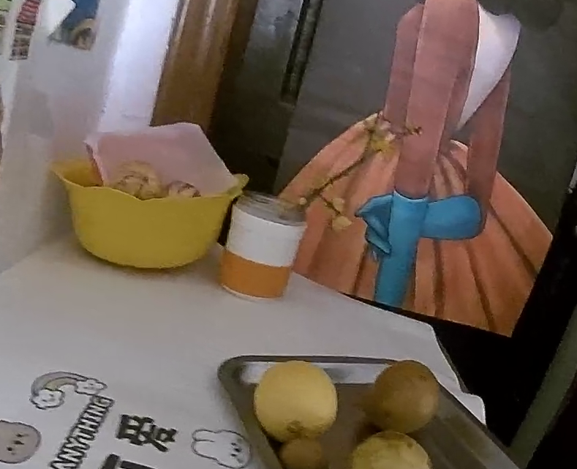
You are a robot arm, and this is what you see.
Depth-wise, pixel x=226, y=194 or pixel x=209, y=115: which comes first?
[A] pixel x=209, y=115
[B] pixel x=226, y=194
B
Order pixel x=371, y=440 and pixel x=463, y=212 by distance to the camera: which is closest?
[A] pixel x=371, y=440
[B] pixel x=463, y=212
A
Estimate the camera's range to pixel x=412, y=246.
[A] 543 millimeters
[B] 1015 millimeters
B
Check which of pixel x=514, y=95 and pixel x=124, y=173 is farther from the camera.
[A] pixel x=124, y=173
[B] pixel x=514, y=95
B
